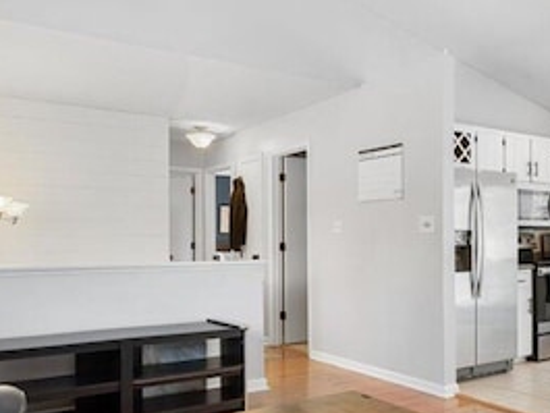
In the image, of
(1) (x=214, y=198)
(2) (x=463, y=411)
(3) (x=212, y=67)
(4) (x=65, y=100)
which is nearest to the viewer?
(2) (x=463, y=411)

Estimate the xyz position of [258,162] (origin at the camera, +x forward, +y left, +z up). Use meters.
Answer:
(6.77, 0.15, 0.47)

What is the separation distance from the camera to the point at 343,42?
16.1 feet

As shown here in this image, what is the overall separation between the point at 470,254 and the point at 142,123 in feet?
11.3

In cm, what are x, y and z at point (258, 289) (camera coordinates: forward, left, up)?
(470, 11, -65)

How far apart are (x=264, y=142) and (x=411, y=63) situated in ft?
6.81

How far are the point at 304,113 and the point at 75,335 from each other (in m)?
3.08

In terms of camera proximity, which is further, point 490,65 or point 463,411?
point 490,65

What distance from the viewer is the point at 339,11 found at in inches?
190

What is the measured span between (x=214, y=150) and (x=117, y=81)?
280 cm

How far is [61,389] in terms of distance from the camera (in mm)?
3684

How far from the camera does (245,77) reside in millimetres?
4932

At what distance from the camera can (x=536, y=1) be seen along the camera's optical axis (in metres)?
4.50

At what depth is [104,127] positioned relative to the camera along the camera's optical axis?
6.08m

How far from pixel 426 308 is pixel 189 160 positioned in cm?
440

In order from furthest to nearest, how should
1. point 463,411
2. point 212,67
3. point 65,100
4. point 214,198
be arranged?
point 214,198, point 65,100, point 212,67, point 463,411

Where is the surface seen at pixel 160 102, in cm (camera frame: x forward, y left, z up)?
(572, 100, 93)

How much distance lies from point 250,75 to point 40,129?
2.16m

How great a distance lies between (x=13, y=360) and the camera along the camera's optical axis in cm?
381

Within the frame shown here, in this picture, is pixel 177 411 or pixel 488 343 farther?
pixel 488 343

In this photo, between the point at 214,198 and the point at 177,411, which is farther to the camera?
the point at 214,198

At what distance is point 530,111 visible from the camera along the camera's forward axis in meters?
6.29

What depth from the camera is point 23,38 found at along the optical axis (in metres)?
4.12
